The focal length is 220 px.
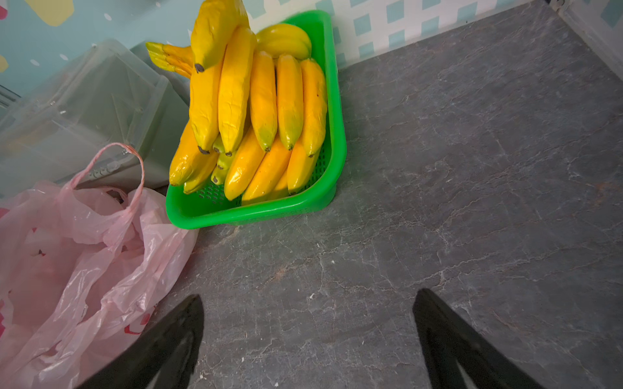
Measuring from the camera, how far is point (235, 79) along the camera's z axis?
25.9cm

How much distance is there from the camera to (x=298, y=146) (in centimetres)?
30.7

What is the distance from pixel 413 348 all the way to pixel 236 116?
29.9cm

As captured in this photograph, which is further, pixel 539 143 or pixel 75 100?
pixel 75 100

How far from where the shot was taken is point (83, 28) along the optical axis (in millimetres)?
450

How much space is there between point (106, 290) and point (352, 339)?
355 millimetres

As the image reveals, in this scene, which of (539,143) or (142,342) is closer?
(142,342)

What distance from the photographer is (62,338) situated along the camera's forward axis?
0.260m

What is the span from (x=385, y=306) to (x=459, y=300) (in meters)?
0.073

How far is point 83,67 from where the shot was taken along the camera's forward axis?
1.216ft

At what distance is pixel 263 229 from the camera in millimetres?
353

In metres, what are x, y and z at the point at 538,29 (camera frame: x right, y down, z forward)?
(0.350, -0.222, 0.327)

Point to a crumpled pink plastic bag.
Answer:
[84,253]

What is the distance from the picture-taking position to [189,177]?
0.947 ft

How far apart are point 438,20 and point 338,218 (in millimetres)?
420

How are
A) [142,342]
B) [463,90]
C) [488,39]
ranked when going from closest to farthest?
1. [142,342]
2. [463,90]
3. [488,39]

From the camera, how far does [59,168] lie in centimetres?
42.2

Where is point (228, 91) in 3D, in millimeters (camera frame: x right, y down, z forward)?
(-91, -106, 256)
